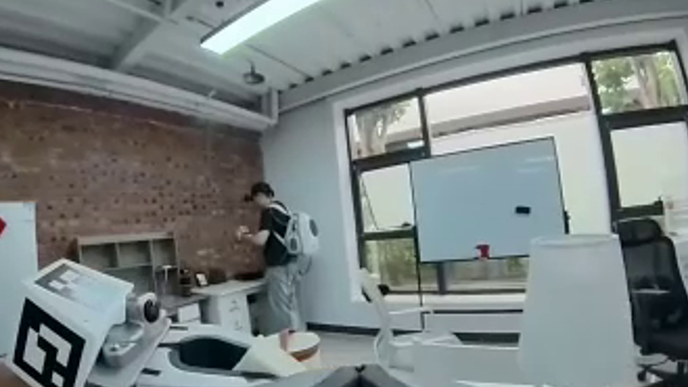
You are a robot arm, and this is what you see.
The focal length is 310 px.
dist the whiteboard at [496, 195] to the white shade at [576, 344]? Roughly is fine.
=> Roughly 224 centimetres.
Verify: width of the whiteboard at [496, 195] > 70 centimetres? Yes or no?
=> yes
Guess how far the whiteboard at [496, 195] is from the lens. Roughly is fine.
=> The depth is 238 centimetres.
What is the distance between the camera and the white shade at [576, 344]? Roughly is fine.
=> The depth is 32 centimetres.
